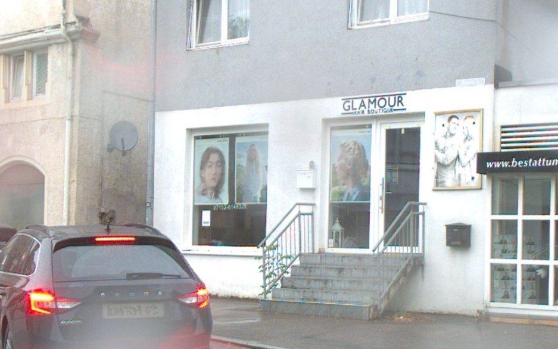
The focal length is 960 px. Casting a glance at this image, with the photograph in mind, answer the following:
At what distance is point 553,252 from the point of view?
18.0 metres

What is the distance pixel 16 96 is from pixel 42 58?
49.3 inches

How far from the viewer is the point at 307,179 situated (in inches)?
700

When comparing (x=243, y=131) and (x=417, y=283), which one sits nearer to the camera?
(x=417, y=283)

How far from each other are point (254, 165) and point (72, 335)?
11079 millimetres

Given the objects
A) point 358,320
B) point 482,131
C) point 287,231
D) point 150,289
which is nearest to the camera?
point 150,289

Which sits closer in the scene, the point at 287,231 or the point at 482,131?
the point at 482,131

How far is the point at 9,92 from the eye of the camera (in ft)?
78.3

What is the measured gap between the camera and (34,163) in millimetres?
22903

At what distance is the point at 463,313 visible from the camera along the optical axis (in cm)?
1584

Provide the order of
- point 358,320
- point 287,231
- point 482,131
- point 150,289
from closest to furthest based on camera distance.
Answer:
point 150,289, point 358,320, point 482,131, point 287,231

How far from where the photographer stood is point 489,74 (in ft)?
52.1

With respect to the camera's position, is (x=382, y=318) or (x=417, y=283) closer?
(x=382, y=318)

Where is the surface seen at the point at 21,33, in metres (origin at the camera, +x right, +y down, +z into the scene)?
(-6.06, -3.15, 23.06)

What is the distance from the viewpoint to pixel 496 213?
15.2 metres

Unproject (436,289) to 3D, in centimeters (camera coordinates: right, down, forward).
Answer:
(268, 186, 1616)

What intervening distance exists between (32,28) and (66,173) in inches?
134

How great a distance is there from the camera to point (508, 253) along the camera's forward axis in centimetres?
1537

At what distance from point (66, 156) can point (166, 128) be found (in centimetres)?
324

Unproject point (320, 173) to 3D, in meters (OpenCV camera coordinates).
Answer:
(0.77, -0.03, 17.74)

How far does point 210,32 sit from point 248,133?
2.31 m

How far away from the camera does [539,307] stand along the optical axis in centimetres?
1469

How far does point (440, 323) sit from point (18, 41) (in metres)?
12.6
